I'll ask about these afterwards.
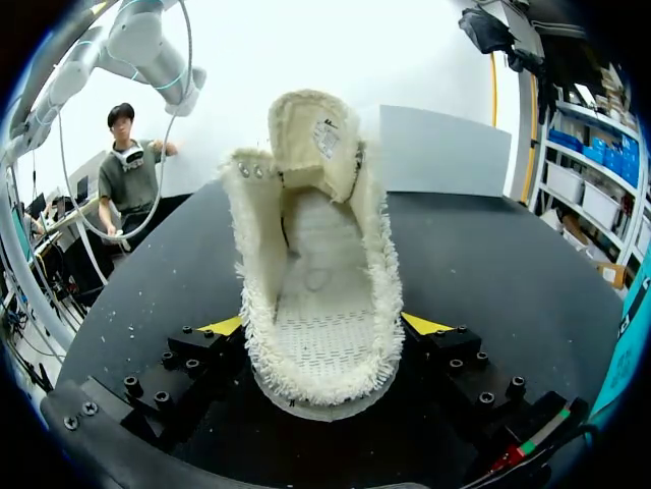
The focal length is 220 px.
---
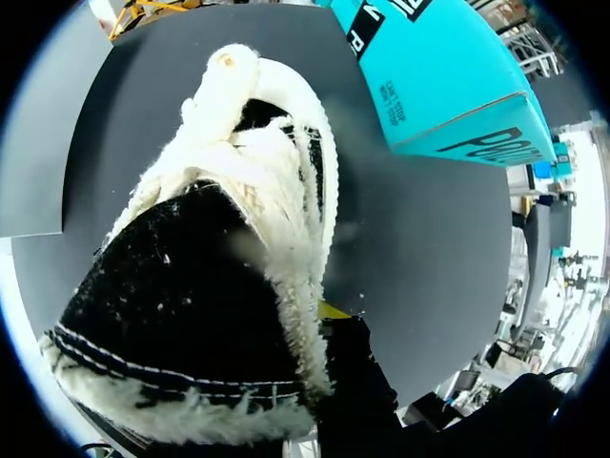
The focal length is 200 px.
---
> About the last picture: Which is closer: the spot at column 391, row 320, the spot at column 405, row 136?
The spot at column 405, row 136.
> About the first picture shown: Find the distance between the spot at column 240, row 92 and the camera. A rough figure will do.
108 centimetres.
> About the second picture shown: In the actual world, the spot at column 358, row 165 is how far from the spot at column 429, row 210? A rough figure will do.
10 centimetres.
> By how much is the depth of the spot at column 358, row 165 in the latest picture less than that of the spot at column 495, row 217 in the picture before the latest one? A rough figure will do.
7 centimetres.
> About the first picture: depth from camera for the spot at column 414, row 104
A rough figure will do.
122 centimetres.
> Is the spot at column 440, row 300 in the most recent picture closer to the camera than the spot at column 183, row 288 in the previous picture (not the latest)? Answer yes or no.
No.
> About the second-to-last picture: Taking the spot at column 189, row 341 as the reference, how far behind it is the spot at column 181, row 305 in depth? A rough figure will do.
7 centimetres.
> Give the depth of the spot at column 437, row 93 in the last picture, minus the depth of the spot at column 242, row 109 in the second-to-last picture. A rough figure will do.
-104 centimetres.
